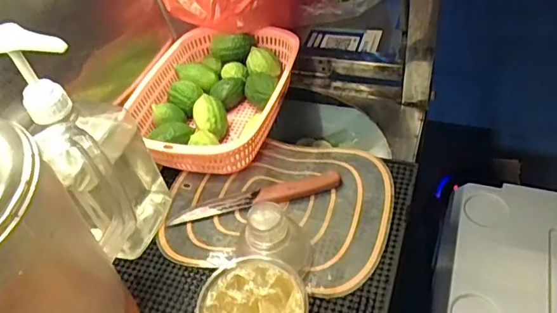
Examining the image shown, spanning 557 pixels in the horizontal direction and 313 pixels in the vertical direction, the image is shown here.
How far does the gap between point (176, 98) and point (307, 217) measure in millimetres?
276

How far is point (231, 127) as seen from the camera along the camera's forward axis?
74.3 cm

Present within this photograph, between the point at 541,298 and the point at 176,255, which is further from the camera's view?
the point at 541,298

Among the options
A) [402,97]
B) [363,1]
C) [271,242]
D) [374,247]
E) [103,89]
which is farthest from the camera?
[363,1]

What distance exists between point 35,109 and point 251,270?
0.857 feet

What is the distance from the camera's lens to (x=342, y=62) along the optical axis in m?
0.785

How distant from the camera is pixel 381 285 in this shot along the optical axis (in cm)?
55.7

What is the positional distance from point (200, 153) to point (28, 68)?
219mm

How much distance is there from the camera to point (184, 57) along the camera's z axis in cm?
79.0

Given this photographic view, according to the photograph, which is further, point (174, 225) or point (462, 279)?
point (462, 279)

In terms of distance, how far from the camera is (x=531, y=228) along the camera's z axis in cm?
79.4

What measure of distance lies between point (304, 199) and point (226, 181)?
109 millimetres

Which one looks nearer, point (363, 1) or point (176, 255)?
point (176, 255)

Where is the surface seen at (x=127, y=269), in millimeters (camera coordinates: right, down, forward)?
(-181, 136, 596)

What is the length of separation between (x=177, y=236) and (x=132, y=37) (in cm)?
30.9

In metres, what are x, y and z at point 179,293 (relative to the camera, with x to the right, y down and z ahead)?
(-0.115, 0.159, 0.576)

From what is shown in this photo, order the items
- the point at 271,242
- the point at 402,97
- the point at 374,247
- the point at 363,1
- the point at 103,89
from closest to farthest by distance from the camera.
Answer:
the point at 271,242
the point at 374,247
the point at 103,89
the point at 402,97
the point at 363,1

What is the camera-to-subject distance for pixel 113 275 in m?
0.501

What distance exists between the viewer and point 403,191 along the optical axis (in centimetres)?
63.2

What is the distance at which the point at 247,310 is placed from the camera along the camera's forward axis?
0.430 metres

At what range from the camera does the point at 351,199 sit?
0.628m

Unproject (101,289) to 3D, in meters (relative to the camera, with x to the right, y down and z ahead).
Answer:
(-0.171, 0.129, 0.482)

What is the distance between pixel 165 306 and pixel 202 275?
5.3 cm
